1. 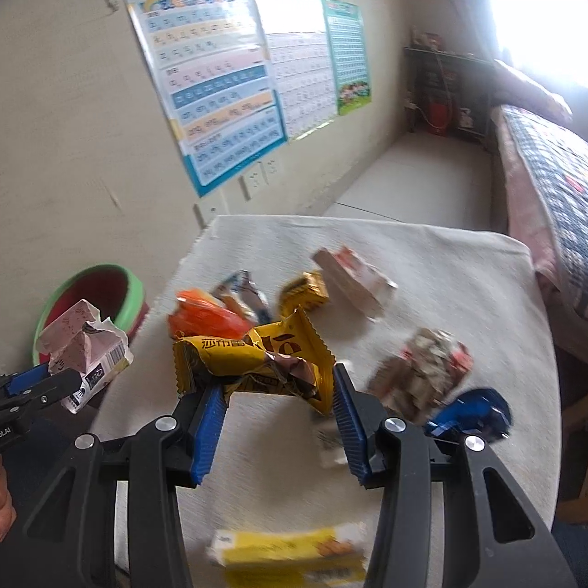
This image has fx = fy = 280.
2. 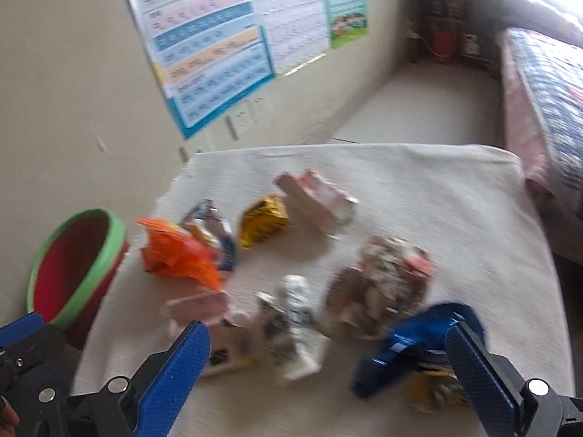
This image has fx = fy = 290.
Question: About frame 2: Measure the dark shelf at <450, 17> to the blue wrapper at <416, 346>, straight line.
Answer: Looks like 96.0 inches.

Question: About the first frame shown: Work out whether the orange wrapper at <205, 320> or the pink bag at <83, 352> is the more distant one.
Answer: It would be the orange wrapper.

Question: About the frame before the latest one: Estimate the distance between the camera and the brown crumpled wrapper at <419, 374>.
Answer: 7.9 inches from the camera.

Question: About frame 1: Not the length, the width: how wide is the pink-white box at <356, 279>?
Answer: Approximately 1.8 inches.

